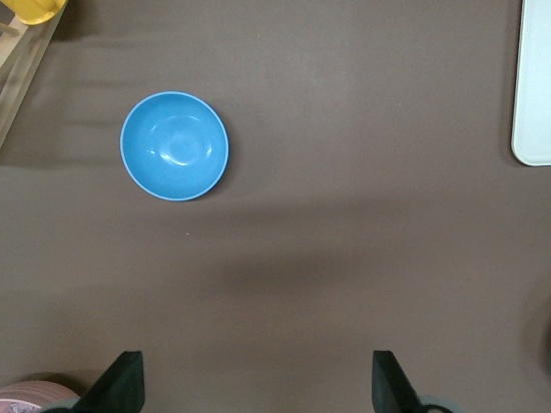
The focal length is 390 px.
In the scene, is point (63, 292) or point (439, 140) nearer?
point (439, 140)

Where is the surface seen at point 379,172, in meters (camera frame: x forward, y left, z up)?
(0.537, -0.144, 0.047)

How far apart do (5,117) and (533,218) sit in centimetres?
74.1

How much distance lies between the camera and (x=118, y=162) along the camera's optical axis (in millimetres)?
538

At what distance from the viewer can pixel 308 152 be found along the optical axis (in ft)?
1.75

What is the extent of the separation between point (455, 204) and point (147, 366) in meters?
0.52

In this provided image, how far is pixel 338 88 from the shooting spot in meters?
0.52

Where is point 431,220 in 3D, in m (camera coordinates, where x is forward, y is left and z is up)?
(0.549, -0.223, -0.019)

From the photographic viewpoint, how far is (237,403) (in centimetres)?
60.7

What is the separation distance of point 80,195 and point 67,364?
26.9 cm

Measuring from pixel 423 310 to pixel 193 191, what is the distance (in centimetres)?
37.8

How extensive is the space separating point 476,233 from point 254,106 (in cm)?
36.2

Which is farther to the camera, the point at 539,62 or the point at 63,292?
the point at 63,292

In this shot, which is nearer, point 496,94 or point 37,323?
point 496,94

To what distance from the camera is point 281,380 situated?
1.964 feet

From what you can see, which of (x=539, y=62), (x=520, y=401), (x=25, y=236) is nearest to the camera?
(x=539, y=62)

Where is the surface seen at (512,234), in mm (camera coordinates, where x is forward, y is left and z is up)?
(551, -344, -40)

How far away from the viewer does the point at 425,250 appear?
0.56 m

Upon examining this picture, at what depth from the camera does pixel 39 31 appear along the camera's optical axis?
48.4 cm

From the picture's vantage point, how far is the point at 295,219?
21.68 inches

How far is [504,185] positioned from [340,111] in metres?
0.26

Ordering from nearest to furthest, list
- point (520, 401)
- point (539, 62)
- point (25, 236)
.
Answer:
point (539, 62), point (25, 236), point (520, 401)

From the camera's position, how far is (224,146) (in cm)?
49.4
